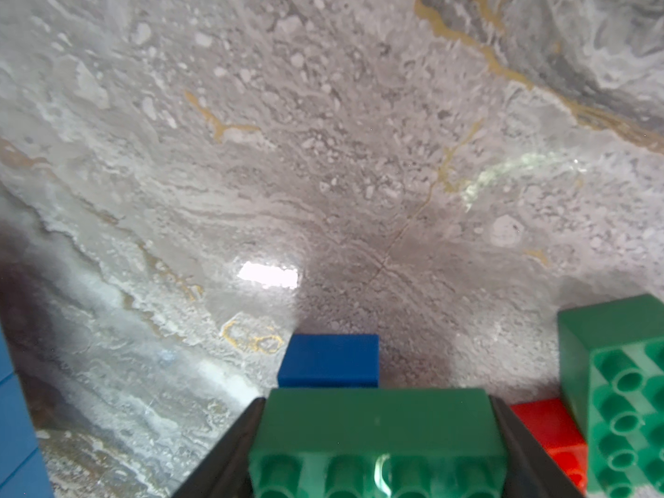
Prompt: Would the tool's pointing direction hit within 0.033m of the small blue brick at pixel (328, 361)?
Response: yes

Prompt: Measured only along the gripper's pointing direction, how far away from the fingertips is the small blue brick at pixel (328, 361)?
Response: Something like 1.2cm.

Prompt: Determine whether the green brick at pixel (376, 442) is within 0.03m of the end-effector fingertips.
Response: yes

